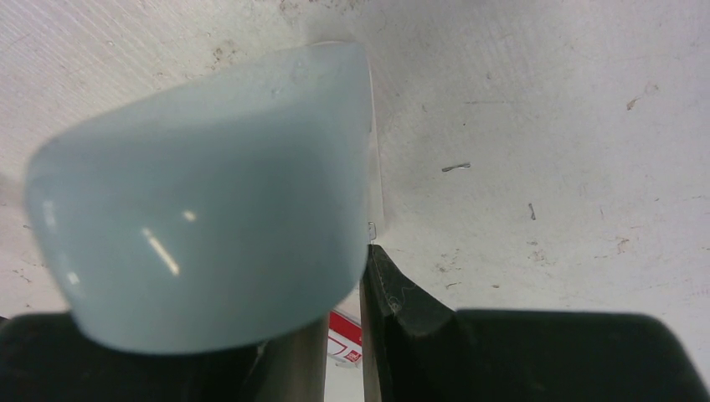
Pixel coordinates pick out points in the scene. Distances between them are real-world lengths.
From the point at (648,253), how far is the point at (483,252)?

9.4 cm

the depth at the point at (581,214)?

18.4 cm

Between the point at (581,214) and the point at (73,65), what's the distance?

23.3 cm

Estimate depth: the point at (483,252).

20.8 cm

